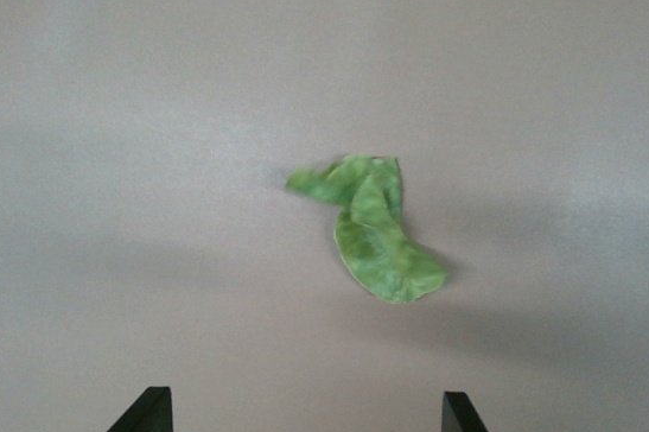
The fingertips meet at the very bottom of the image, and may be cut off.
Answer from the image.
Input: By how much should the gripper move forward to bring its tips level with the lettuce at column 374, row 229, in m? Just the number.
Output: 0.182
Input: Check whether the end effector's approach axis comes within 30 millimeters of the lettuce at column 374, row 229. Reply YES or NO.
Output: NO
